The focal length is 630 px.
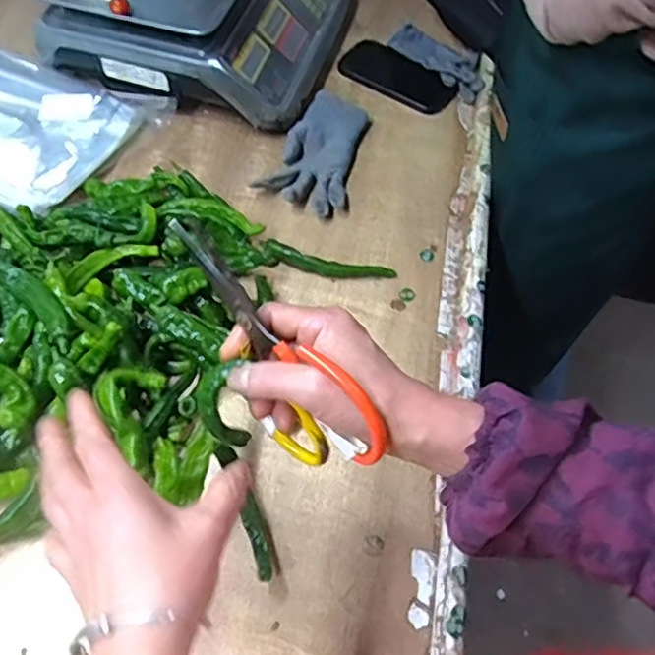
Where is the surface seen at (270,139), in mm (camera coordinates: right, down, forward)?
(-73, -244, 809)

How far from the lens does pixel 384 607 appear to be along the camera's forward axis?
1.702 ft

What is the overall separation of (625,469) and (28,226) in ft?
2.016

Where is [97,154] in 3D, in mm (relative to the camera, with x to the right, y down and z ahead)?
(-273, -205, 742)

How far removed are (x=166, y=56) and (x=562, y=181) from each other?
0.489 metres

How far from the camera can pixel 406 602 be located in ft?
1.712

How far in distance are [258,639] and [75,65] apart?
708mm

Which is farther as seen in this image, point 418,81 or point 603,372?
point 603,372

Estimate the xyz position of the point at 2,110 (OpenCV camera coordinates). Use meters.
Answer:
(-0.407, -0.271, 0.782)

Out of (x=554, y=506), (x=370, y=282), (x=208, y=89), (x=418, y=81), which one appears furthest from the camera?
(x=418, y=81)

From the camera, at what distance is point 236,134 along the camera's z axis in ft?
2.675

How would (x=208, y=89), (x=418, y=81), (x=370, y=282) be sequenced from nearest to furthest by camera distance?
1. (x=370, y=282)
2. (x=208, y=89)
3. (x=418, y=81)

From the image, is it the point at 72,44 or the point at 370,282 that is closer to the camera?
the point at 370,282

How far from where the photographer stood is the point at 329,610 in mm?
515

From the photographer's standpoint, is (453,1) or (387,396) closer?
(387,396)

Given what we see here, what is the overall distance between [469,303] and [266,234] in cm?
24.6

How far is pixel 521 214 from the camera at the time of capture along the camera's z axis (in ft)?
2.503

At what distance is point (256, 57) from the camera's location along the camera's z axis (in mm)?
787

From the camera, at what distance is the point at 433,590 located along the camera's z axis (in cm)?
52.5

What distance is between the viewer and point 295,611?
0.515 metres

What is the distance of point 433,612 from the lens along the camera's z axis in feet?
1.670

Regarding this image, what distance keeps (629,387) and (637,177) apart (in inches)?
48.55

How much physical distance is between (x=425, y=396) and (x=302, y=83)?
605mm
